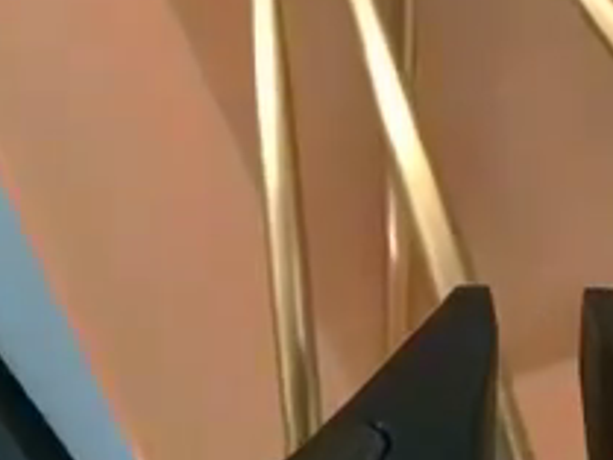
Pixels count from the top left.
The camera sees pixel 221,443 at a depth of 0.223 meters.
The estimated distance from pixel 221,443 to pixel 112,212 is 0.057 meters.
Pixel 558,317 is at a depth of 0.195 meters.
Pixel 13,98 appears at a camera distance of 0.215 meters.
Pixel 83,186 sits 0.216 meters from the camera.
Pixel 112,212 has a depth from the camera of 0.216 meters.
